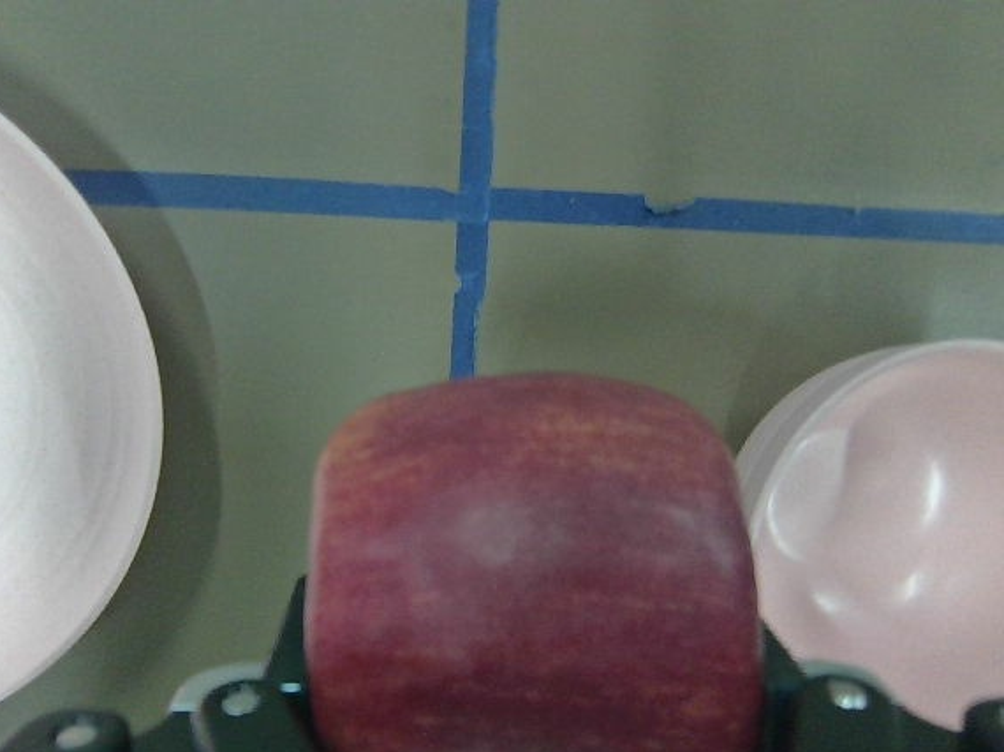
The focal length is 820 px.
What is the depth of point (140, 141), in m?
0.232
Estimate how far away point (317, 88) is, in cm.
23.5
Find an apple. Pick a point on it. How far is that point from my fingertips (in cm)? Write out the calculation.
Where the fingertips would meet: at (513, 619), depth ≈ 15.9 cm
Apple: at (534, 610), depth ≈ 12.0 cm
Ahead = object depth − fingertip depth = 12.0 − 15.9 = -3.9 cm
Right of the fingertips ≈ 0.0 cm
Down from the fingertips ≈ -1.1 cm
Distance = √(ahead² + right² + down²) = √((-3.9)² + 0.0² + (-1.1)²) = 4.1 cm
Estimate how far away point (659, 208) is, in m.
0.255
